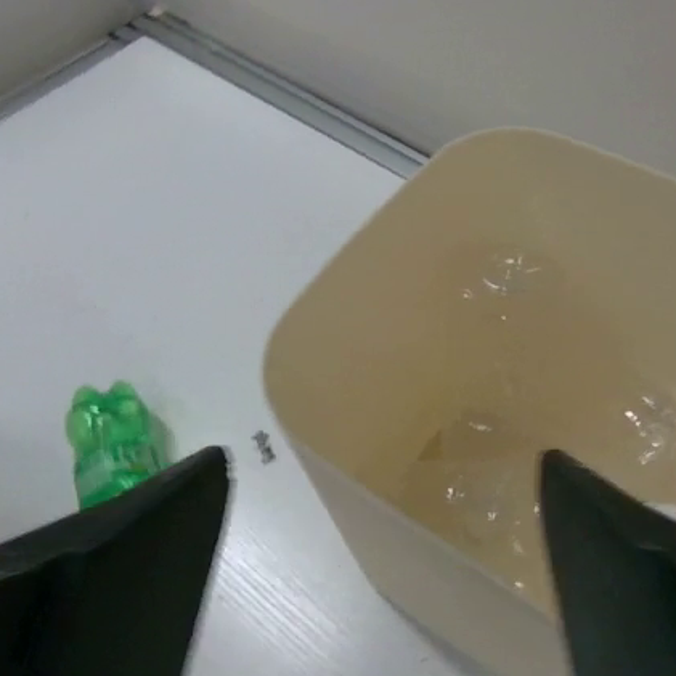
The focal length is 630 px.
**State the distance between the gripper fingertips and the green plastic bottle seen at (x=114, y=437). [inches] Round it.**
The green plastic bottle seen at (x=114, y=437) is 15 in away.

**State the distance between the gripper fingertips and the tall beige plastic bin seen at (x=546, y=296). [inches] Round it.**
The tall beige plastic bin seen at (x=546, y=296) is 10 in away.

